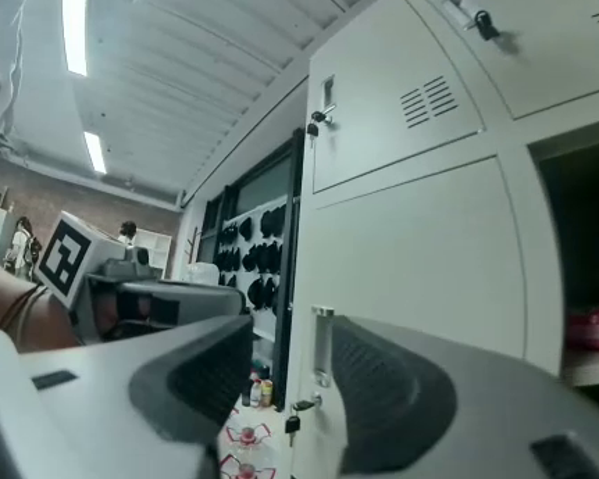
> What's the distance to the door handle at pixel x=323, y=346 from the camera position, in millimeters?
270 mm
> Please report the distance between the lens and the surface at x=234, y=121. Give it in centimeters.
207.9 cm
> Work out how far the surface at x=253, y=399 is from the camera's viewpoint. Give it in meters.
1.247 m
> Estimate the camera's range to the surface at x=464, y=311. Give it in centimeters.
15.6 cm
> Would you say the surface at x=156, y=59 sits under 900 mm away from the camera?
no
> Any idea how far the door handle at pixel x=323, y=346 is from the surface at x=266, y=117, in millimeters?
1969 mm
